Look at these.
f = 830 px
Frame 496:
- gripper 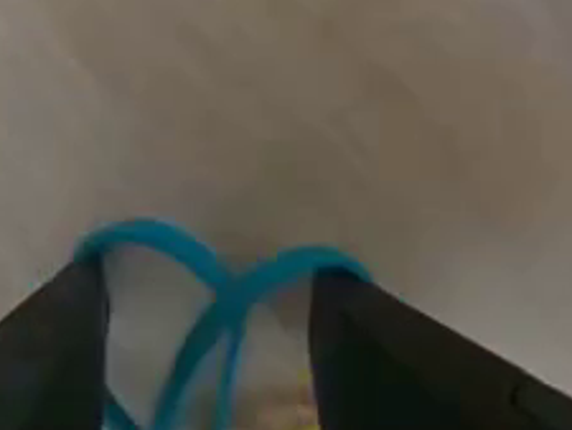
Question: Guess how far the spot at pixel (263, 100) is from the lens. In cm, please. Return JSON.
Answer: {"value_cm": 10.0}

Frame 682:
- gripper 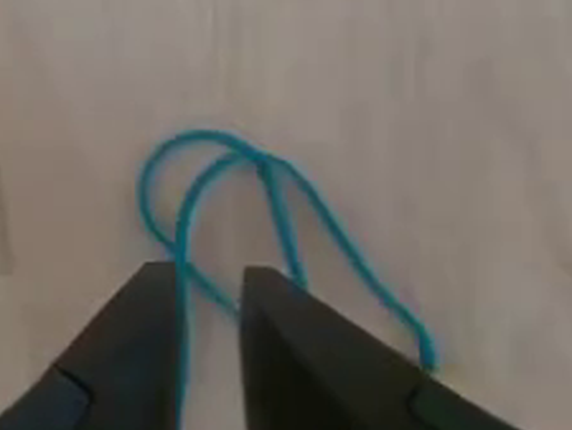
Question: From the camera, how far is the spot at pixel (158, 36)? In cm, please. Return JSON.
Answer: {"value_cm": 16.8}

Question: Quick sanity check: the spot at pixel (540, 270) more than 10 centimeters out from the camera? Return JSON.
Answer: {"value": true}

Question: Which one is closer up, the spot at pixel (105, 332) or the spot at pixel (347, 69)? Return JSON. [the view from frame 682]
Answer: {"value": "spot at pixel (105, 332)"}

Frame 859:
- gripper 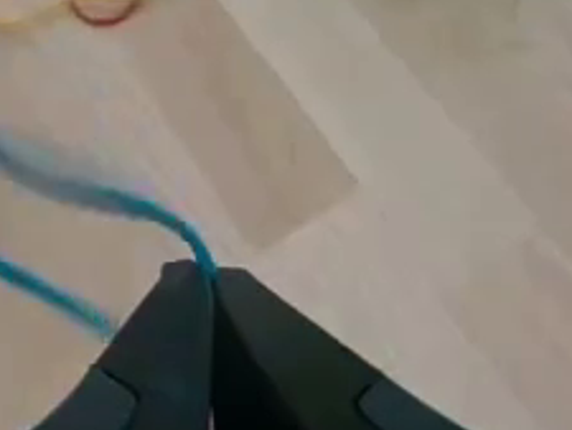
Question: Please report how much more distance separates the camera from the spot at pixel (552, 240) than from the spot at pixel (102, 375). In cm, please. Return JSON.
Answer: {"value_cm": 25.3}

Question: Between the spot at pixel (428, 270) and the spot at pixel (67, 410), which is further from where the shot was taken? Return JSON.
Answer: {"value": "spot at pixel (428, 270)"}

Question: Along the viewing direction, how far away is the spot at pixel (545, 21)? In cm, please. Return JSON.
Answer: {"value_cm": 35.5}

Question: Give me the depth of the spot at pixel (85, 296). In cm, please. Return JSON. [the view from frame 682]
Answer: {"value_cm": 16.9}

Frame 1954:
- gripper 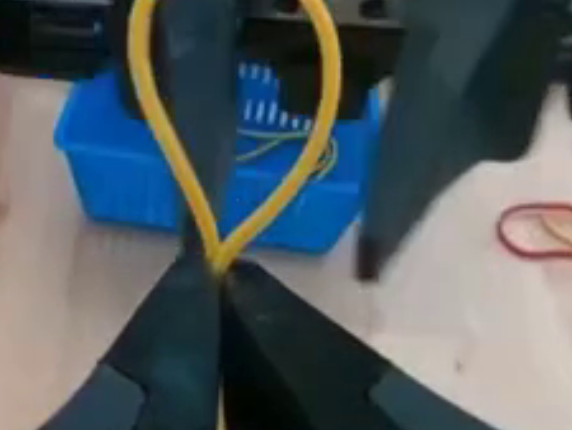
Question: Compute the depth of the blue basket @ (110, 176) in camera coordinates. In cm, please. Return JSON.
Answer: {"value_cm": 37.6}

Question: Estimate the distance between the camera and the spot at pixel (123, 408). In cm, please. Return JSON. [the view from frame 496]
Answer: {"value_cm": 11.7}

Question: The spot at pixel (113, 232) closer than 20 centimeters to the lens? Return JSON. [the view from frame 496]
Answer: {"value": true}

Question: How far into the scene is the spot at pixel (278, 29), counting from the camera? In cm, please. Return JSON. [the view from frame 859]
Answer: {"value_cm": 34.7}

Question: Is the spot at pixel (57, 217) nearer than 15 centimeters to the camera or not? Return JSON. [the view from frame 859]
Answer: {"value": false}

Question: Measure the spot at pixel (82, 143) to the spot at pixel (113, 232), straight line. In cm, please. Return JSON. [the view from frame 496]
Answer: {"value_cm": 1.3}

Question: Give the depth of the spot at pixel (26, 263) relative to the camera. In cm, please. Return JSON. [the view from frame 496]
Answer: {"value_cm": 10.7}

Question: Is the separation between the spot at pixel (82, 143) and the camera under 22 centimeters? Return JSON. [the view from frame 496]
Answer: {"value": true}

